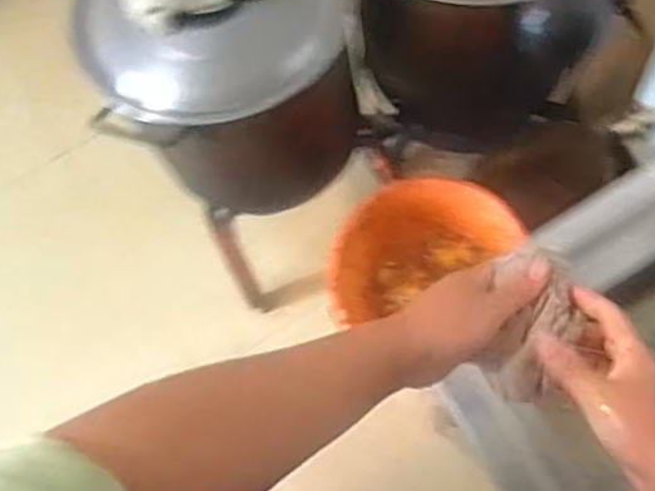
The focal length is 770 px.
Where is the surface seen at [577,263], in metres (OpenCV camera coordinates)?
(0.240, 0.017, 0.709)

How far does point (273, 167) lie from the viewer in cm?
108.3

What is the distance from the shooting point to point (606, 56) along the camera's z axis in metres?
1.487

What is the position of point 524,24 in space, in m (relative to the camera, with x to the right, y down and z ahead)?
(0.245, -0.275, 0.913)

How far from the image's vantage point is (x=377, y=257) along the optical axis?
125.0 centimetres

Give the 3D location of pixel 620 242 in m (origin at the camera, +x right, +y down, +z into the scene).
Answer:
(0.283, -0.004, 0.711)

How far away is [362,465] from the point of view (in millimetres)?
1401

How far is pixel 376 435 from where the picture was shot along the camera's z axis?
139.1cm

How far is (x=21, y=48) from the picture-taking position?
192.4cm

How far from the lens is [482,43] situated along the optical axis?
1142 millimetres

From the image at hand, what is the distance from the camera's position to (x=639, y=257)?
0.712 meters

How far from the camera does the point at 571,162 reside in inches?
56.34
